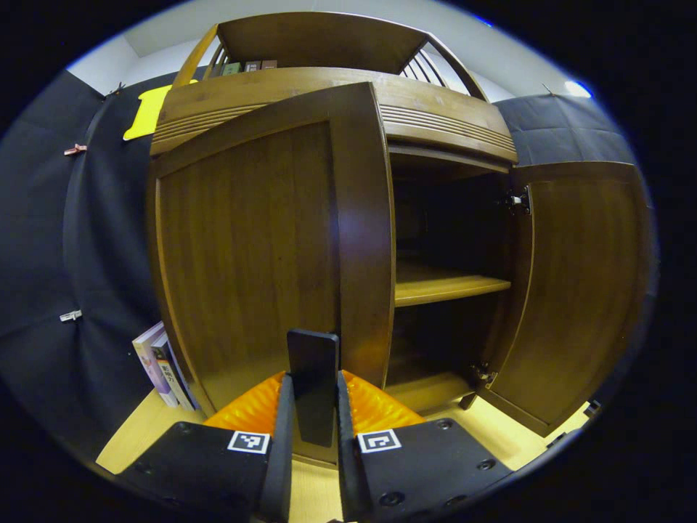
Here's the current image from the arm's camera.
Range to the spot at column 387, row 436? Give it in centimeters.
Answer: I'd estimate 6.2 cm.
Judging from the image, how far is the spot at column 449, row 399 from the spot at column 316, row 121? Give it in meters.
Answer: Around 0.563 m.
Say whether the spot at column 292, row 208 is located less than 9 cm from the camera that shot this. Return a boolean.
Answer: false
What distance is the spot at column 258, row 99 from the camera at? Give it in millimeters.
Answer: Approximately 202 mm.
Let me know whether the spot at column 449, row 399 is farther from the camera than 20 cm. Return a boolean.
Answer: true
